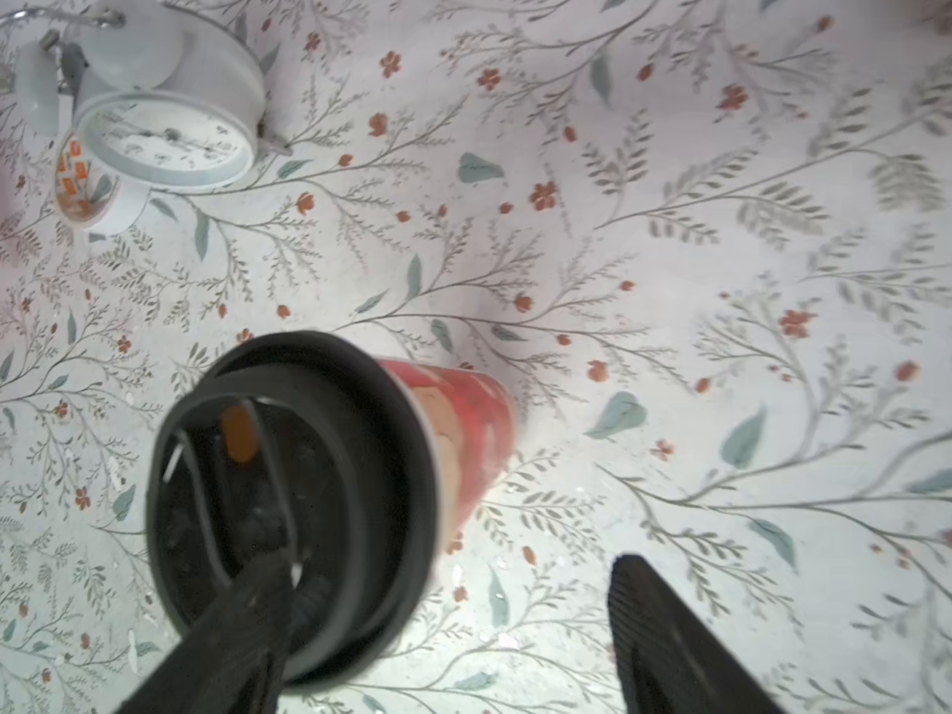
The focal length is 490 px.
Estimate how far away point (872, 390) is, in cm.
23.1
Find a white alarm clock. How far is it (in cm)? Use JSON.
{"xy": [145, 88], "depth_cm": 26.5}
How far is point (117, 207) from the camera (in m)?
0.400
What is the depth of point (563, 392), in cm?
28.2
